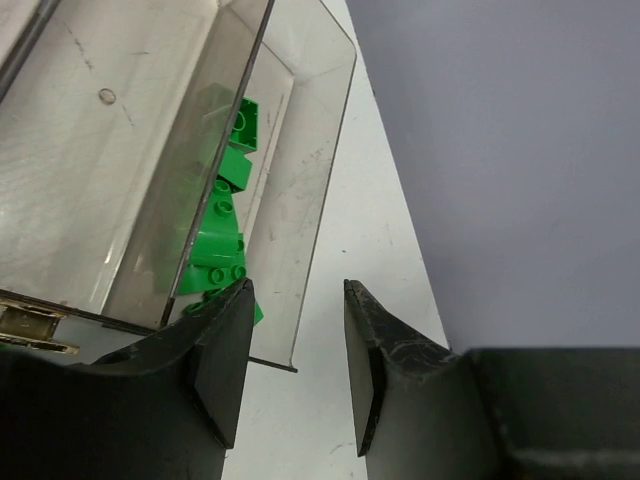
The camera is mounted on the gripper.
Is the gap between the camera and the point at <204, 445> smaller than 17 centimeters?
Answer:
Yes
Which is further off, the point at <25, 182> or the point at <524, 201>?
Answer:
point at <524, 201>
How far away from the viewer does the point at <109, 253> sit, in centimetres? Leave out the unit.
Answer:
20.0
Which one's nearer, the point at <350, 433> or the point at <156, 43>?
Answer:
point at <156, 43>
